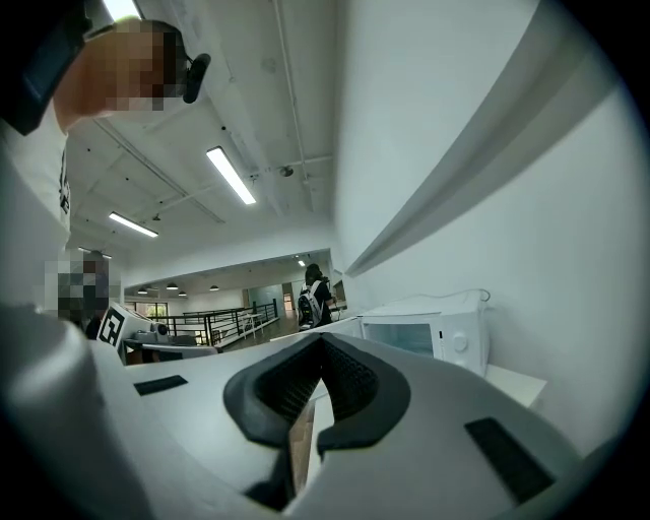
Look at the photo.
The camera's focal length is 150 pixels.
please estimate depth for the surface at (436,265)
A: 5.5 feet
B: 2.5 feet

B

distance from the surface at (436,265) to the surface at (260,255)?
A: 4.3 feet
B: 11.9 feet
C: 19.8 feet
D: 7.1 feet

B

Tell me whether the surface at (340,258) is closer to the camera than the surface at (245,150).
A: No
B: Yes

A

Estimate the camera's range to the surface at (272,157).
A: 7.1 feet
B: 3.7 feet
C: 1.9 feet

A

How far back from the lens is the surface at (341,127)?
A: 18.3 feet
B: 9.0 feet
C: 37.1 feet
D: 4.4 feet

D

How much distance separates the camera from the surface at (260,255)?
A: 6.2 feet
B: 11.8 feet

B

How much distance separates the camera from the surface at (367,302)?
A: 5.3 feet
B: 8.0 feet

B

